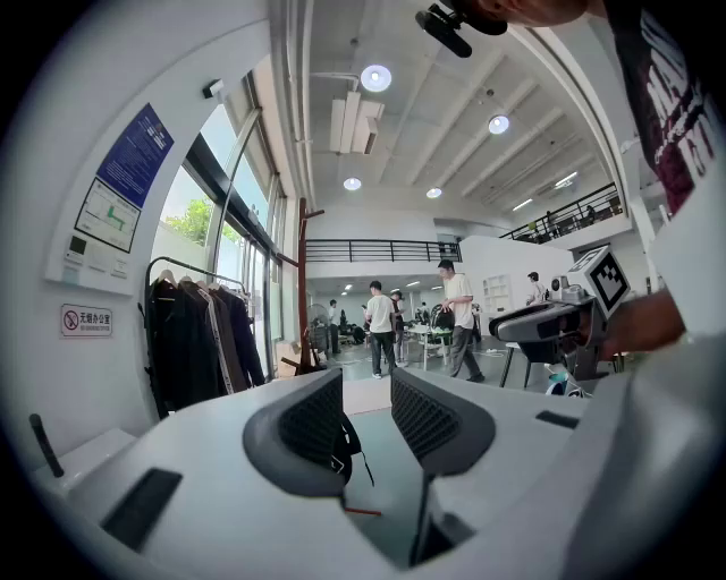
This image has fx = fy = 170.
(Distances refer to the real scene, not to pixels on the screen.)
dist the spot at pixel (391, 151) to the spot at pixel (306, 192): 2.77 m
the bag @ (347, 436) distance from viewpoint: 0.54 m
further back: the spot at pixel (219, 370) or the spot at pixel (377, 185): the spot at pixel (377, 185)
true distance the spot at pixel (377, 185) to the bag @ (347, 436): 6.77 m
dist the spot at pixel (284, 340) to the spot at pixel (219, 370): 3.07 m
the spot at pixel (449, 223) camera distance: 6.24 m
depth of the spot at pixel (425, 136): 3.72 m
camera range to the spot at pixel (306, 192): 4.51 m
